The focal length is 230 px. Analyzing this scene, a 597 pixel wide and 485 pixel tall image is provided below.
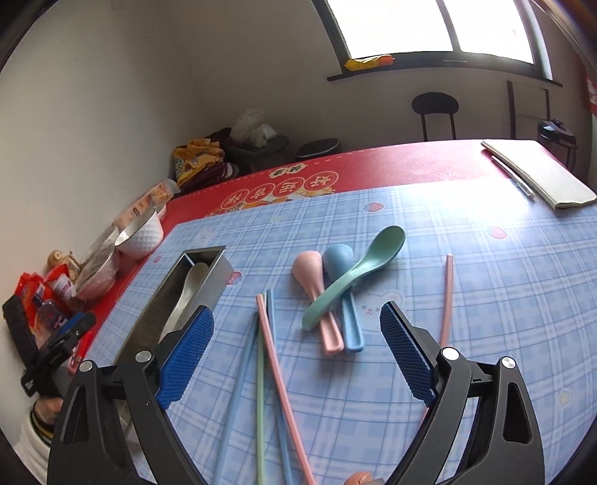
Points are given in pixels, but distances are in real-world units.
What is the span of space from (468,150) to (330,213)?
347 millimetres

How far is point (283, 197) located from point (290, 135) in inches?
35.94

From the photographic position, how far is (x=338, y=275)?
230 mm

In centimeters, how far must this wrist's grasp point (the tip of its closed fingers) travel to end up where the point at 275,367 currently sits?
8.5

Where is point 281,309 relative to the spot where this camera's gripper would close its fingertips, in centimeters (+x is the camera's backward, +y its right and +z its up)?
(-11.0, -1.5, -2.9)

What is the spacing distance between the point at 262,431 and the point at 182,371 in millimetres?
120

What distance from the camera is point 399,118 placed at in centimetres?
95.5

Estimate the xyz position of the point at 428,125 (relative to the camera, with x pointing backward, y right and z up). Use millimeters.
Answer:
(-899, 676, 618)

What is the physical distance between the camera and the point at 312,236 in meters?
0.316

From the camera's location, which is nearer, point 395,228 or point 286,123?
point 395,228

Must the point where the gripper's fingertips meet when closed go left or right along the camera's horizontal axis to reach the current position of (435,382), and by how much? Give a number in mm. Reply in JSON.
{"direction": "right", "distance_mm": 46}

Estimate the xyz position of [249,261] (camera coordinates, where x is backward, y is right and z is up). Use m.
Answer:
(-0.324, -0.064, -0.019)

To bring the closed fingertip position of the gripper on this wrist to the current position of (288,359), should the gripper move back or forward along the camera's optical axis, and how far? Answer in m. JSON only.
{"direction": "forward", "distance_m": 0.061}

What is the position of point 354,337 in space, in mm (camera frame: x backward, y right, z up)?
(-174, 49, -73)

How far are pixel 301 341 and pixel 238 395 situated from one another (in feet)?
0.258

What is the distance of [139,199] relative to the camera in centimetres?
71.8

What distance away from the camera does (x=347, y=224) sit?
309 millimetres

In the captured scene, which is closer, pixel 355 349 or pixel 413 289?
pixel 355 349

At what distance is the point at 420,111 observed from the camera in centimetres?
85.1

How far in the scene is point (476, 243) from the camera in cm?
20.1

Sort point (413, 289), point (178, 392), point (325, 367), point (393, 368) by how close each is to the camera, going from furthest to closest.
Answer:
point (413, 289)
point (325, 367)
point (393, 368)
point (178, 392)

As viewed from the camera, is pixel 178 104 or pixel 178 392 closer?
pixel 178 392

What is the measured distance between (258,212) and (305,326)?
0.916 feet

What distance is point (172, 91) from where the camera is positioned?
0.930m

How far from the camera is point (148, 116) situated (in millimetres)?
822

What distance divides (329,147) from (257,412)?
3.561 ft

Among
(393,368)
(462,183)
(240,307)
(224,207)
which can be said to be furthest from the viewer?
(224,207)
